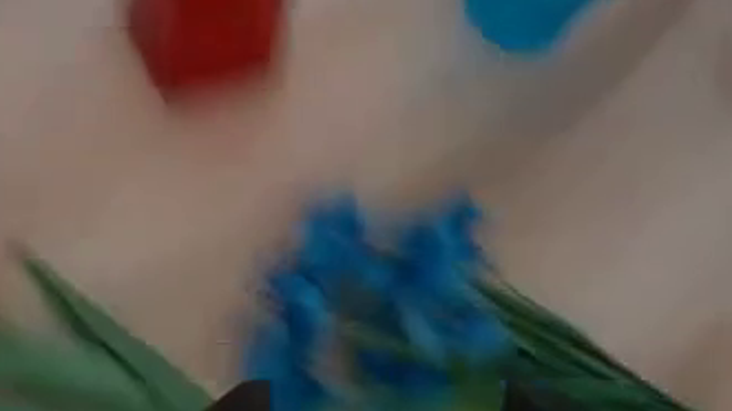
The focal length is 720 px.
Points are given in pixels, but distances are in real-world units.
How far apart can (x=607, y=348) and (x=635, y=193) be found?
0.268 ft

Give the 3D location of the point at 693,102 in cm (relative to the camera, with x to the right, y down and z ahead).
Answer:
(16.9, -5.2, 38.7)

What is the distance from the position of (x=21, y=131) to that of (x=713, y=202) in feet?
1.038

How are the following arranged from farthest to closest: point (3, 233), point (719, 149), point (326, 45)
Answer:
point (719, 149) → point (326, 45) → point (3, 233)

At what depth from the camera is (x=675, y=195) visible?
35.7 centimetres

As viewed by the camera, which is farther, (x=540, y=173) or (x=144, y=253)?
(x=540, y=173)

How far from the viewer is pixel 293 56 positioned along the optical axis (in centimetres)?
32.0

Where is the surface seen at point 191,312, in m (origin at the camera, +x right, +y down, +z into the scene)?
(-0.065, 0.040, 0.259)

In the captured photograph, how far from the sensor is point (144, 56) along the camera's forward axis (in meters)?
0.284

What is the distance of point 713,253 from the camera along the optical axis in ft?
1.149

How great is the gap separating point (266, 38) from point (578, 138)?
6.15 inches

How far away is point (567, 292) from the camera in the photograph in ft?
1.034

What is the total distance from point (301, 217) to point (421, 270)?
0.058 meters

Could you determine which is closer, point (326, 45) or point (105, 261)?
point (105, 261)

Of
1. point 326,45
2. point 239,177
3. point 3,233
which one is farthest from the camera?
point 326,45

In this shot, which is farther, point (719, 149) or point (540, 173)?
point (719, 149)

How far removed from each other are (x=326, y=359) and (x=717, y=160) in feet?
0.777

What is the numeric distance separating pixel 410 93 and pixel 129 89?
0.401 feet

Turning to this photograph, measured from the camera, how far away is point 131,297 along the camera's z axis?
0.254 m

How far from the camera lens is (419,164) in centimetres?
31.8

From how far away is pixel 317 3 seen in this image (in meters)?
0.336

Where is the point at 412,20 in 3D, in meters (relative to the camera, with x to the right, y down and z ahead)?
(0.021, -0.086, 0.349)

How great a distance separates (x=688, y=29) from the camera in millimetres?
409
